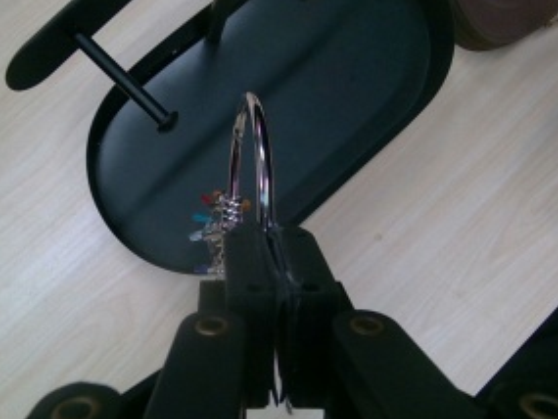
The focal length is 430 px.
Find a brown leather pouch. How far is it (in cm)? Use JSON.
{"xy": [494, 20], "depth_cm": 31.6}
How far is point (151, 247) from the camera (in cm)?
31.0
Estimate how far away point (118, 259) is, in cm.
30.7
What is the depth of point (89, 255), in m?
0.30
